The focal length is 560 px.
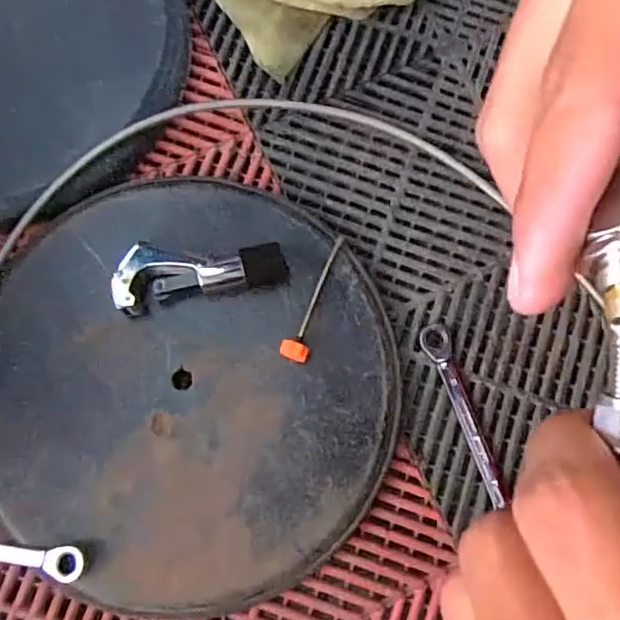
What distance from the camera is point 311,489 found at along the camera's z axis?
1.374ft

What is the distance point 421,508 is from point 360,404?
9.7 centimetres

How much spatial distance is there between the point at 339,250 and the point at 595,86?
36.1cm

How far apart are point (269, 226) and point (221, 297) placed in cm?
7.0

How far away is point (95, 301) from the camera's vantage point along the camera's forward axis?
44.0cm

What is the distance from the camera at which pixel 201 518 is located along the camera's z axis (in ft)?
1.347

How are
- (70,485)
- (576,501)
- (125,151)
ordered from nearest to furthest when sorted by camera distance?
(576,501), (70,485), (125,151)

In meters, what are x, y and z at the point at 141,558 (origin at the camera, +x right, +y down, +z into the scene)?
(-0.120, 0.176, 0.401)

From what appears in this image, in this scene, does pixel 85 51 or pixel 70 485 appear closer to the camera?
pixel 70 485

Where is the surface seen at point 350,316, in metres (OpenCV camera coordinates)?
(0.032, 0.005, 0.445)

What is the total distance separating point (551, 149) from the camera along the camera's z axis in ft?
0.350

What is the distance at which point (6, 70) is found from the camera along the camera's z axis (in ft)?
1.574

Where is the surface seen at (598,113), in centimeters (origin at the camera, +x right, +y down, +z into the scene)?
(5.2, -3.5, 10.1)

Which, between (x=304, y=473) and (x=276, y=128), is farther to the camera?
(x=276, y=128)

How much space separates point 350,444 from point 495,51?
0.379m

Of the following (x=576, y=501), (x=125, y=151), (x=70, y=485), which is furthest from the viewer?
(x=125, y=151)

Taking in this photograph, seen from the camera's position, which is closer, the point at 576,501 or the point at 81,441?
the point at 576,501

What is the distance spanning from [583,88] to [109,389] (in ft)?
1.303

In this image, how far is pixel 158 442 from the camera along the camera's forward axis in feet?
1.380

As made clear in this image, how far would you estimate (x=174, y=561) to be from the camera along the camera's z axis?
402 mm

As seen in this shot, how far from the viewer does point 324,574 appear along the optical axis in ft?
1.409

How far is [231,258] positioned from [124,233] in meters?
0.091

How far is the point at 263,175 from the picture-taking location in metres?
0.495
